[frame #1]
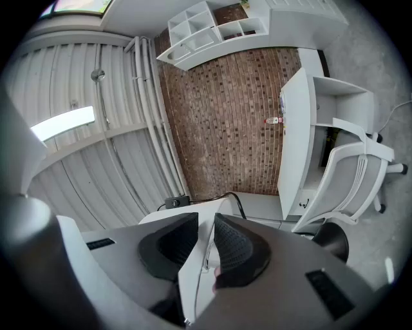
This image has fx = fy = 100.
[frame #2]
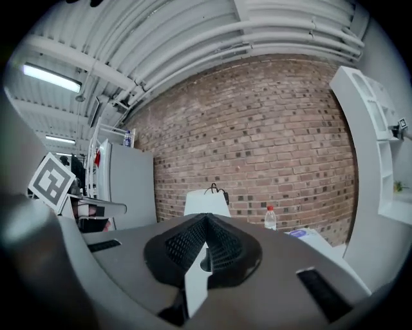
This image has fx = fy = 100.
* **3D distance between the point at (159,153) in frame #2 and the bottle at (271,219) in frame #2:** 124 cm.
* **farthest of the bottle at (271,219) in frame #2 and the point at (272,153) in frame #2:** The point at (272,153) in frame #2.
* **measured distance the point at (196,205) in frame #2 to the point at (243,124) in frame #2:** 73 cm.
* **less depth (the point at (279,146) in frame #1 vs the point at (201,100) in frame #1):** The point at (279,146) in frame #1.
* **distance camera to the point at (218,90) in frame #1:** 111 cm.
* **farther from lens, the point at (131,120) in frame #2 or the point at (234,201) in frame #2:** The point at (131,120) in frame #2.
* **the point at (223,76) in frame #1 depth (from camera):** 100 cm.
